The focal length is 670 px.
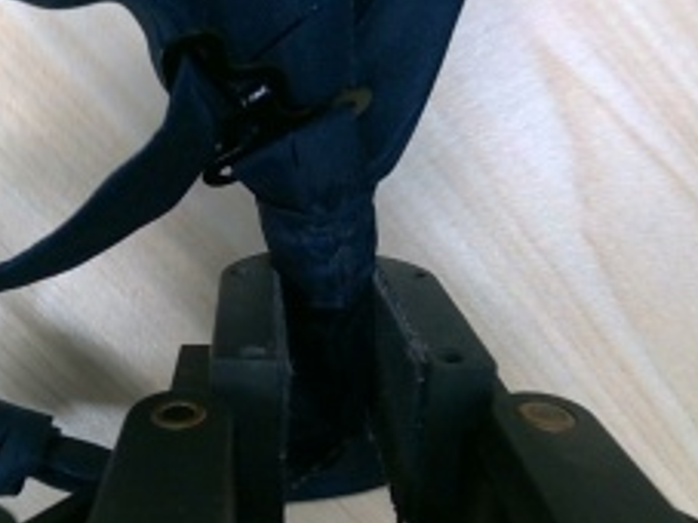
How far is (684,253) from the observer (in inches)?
5.86

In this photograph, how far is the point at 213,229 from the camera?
126 mm

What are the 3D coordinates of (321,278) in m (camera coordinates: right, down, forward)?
(-0.004, 0.002, 0.091)

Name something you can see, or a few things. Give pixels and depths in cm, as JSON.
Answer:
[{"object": "wooden table", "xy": [687, 130], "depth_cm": 14.5}]

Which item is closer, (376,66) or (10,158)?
(376,66)

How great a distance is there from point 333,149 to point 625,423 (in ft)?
0.349

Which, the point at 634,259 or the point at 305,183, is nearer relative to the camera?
the point at 305,183

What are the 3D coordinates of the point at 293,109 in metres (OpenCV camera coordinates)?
(-0.007, -0.018, 0.077)

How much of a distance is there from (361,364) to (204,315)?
0.144ft

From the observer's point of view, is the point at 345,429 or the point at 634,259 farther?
the point at 634,259

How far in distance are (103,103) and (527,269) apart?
9.0 centimetres

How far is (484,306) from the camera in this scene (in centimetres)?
14.1

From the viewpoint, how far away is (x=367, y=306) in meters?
0.096

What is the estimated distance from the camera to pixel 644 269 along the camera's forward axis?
14.7cm

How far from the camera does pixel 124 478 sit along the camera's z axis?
5.9 centimetres

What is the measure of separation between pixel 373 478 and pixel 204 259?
51mm

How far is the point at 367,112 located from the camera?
0.083m

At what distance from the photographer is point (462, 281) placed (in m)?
0.139
